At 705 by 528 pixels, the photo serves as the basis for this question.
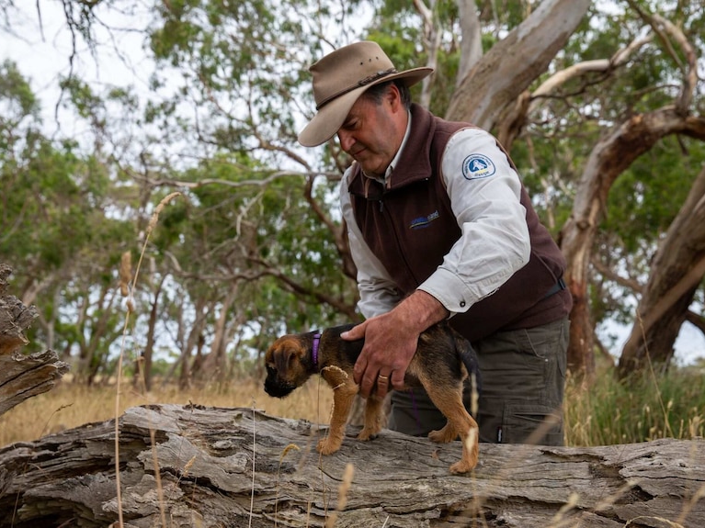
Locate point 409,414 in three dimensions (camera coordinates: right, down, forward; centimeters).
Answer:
(33, 88, 399)

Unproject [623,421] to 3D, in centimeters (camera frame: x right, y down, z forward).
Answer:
(243, 142, 610)

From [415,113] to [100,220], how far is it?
19.0 metres

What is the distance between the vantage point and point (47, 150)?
18756 mm

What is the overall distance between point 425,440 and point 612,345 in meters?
24.5

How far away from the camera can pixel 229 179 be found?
14681mm

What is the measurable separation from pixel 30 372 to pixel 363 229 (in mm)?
1824

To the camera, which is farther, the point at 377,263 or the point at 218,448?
the point at 377,263

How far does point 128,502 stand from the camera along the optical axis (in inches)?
104

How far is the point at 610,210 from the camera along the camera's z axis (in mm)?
19229

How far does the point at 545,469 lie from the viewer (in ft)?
9.48

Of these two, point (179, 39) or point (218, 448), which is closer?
point (218, 448)

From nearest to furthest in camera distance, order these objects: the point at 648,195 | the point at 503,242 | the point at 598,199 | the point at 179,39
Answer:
the point at 503,242 → the point at 598,199 → the point at 179,39 → the point at 648,195

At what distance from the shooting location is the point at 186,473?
2721 mm

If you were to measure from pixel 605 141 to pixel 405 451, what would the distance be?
766 centimetres

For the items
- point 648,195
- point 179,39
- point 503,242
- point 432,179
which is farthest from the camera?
point 648,195

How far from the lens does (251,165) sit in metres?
16.4

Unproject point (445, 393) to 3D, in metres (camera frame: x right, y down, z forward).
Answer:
(0.42, 0.59, 3.10)

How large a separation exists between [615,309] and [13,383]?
23.4 m

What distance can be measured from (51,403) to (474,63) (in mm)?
8491

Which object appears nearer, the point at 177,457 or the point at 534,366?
the point at 177,457

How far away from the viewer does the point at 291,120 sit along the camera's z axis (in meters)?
14.3

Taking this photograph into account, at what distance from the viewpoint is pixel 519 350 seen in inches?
141
